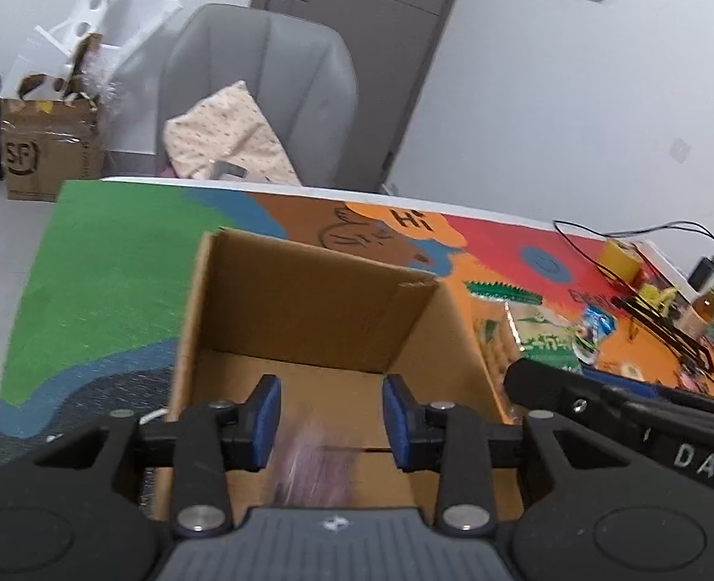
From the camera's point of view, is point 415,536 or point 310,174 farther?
point 310,174

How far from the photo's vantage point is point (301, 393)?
0.31m

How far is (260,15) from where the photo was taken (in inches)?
38.33

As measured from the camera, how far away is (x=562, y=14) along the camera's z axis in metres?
1.23

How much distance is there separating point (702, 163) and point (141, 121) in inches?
78.00

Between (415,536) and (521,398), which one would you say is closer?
(415,536)

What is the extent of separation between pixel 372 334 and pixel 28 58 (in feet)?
5.45

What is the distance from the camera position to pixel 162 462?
0.09 metres

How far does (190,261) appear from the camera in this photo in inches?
15.43

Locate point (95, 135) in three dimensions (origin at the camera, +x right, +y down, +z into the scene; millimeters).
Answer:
(-965, -572, 1403)

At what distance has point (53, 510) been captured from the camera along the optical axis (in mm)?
52

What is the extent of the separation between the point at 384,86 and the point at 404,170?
16.98 inches

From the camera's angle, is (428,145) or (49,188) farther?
(428,145)

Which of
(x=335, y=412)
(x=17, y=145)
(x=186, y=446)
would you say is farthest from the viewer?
(x=17, y=145)

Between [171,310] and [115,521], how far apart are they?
305 millimetres

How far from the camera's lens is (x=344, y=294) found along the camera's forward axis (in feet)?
0.97

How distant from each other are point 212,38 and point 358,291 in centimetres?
91.1

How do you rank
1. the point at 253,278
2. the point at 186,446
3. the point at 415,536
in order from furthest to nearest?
the point at 253,278, the point at 186,446, the point at 415,536

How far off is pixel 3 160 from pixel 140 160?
2.038 ft

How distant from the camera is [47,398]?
23.6cm

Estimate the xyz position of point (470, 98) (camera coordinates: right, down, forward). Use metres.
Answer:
(0.477, -0.789, 1.722)

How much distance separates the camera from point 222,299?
0.931ft

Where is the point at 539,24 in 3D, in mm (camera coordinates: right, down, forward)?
(674, -951, 1335)
